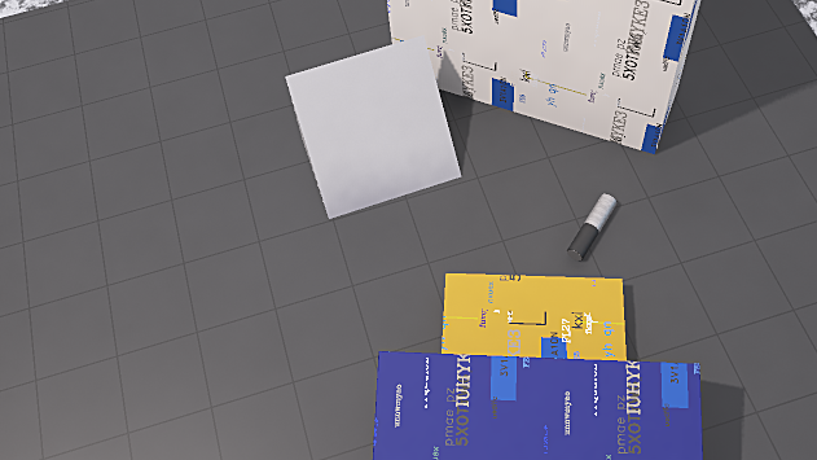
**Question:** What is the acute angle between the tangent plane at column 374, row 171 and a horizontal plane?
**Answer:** 48 deg

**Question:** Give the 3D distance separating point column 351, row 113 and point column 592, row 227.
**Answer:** 0.158 m

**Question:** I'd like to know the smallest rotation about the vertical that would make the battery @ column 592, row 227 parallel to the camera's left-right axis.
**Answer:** 57 deg

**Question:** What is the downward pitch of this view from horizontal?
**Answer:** 61 deg

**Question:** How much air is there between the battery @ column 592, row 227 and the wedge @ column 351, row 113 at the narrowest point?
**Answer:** 0.081 m

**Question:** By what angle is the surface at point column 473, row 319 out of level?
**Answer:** 0 deg

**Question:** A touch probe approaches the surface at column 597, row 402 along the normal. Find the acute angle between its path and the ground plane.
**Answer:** 74 deg

